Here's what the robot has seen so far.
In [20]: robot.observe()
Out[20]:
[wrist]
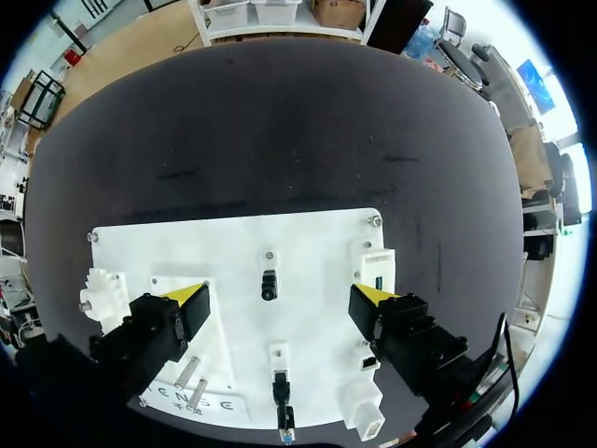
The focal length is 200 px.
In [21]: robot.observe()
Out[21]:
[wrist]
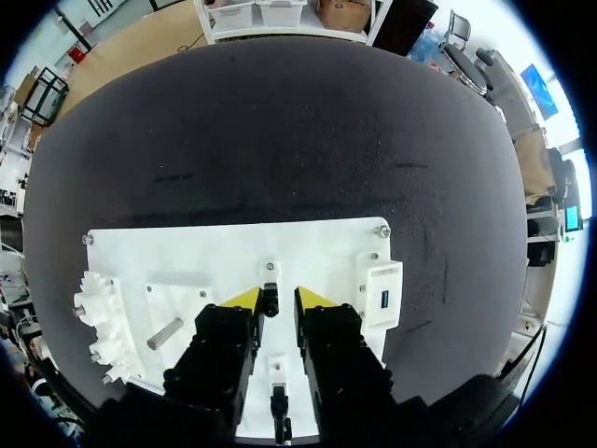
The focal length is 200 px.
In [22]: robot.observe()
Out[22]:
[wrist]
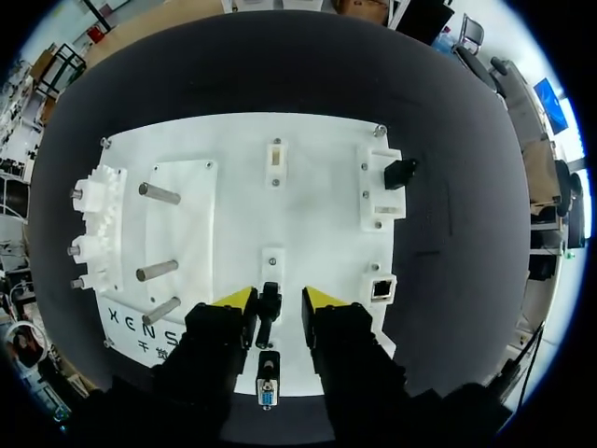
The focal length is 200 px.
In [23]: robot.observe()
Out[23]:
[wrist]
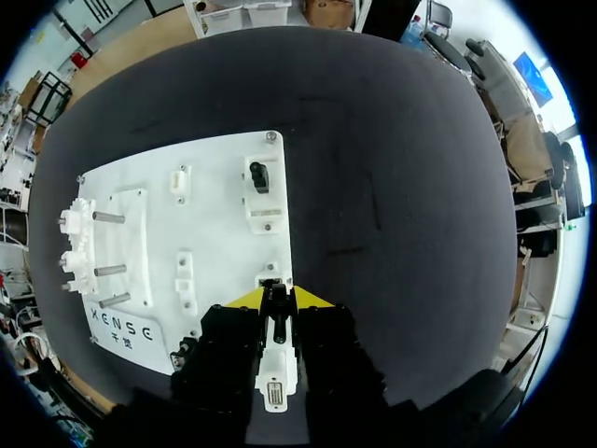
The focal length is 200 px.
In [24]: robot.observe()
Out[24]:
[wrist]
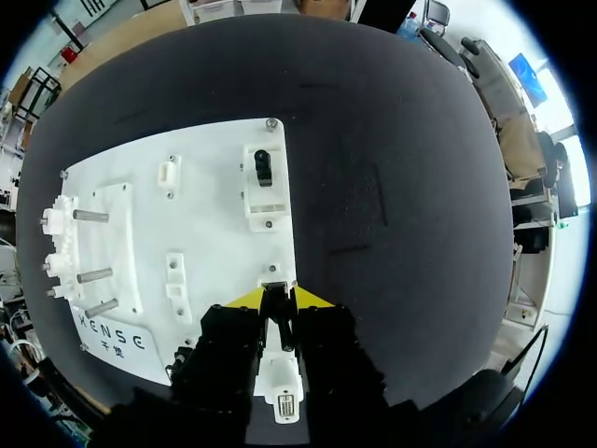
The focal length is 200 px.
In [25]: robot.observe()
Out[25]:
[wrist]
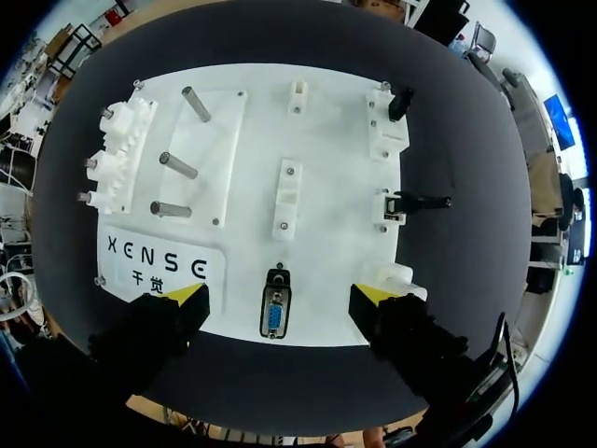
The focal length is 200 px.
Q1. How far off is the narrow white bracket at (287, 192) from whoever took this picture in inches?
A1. 5.6 inches.

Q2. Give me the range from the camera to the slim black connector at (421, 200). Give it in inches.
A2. 3.7 inches.

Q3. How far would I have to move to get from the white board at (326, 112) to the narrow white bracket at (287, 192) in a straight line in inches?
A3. 3.1 inches.

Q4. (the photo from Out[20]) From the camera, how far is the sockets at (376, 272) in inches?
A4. 5.0 inches.

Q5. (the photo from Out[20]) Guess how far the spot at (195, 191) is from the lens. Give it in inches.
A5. 6.0 inches.

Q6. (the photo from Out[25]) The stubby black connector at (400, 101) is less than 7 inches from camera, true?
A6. Yes.

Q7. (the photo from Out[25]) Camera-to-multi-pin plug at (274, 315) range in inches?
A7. 3.8 inches.

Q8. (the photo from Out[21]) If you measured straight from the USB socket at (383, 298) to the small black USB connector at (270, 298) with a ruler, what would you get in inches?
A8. 3.0 inches.

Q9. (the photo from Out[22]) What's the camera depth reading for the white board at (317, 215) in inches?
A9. 5.5 inches.

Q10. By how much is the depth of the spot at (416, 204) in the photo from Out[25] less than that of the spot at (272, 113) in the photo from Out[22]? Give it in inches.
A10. 1.8 inches.

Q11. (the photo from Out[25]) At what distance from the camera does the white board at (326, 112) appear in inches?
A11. 5.9 inches.

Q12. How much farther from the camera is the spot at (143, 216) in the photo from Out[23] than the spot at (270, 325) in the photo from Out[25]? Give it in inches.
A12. 2.3 inches.

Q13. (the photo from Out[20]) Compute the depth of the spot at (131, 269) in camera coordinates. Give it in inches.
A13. 5.4 inches.

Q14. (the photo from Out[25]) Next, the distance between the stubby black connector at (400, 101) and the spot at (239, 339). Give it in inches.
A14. 9.0 inches.

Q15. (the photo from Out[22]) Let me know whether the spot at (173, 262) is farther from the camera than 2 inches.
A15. Yes.

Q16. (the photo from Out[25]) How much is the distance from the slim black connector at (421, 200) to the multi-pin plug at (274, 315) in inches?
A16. 4.1 inches.

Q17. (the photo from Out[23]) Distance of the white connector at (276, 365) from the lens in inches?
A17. 4.1 inches.

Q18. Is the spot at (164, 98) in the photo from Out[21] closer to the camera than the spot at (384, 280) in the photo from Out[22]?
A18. No.

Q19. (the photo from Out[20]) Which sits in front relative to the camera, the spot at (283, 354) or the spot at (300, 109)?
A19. The spot at (283, 354).

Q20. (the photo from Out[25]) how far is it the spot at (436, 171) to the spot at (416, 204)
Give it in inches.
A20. 4.1 inches.

